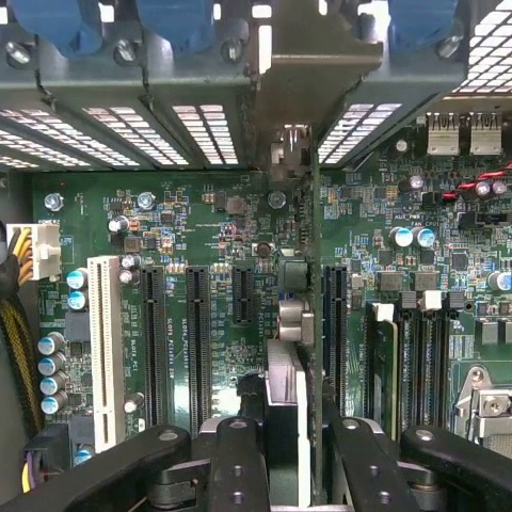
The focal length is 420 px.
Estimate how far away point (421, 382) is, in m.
0.192
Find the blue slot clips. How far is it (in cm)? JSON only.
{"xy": [177, 20], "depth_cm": 7.0}
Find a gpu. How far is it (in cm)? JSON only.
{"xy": [314, 320], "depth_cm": 12.0}
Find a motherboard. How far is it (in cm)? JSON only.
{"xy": [241, 267], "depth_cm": 18.9}
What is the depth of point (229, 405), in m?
0.193
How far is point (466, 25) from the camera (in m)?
0.077
